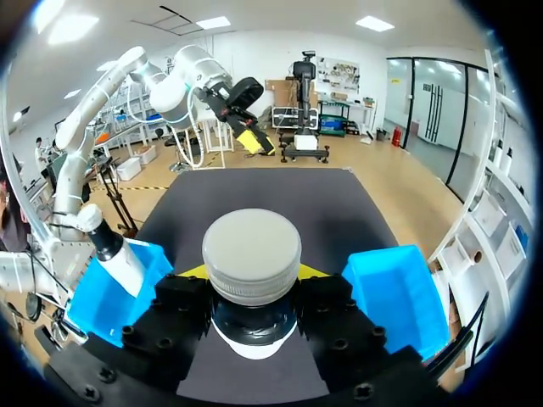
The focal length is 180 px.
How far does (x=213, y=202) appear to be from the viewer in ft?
1.670

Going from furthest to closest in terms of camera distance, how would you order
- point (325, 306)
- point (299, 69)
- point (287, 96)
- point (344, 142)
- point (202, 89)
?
point (287, 96) > point (344, 142) > point (299, 69) > point (202, 89) > point (325, 306)

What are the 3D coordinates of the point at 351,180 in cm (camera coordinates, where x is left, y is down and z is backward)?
(-32.1, -6.6, -58.5)

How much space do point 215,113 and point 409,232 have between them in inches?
71.95

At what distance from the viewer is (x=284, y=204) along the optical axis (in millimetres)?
489

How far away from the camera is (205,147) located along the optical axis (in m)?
2.833

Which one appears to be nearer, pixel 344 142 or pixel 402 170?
pixel 402 170

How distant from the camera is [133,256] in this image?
0.739ft

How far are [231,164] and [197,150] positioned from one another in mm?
694

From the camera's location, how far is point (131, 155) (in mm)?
2737

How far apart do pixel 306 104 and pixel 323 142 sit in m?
1.090

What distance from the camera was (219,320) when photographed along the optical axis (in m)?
0.085

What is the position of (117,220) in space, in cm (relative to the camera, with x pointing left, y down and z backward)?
(158.6, 24.5, -149.4)

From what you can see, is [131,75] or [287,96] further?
[287,96]

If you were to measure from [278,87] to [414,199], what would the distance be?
3.249 metres

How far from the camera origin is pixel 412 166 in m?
2.323

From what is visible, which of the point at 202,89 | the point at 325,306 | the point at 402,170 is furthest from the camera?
the point at 402,170

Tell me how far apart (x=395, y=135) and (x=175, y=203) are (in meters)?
4.415

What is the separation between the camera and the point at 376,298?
9.62 inches

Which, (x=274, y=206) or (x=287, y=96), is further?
(x=287, y=96)

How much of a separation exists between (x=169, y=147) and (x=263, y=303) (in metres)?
3.782

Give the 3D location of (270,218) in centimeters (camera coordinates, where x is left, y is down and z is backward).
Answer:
(-0.4, 0.9, -8.6)

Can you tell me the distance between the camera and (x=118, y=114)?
2.071 meters
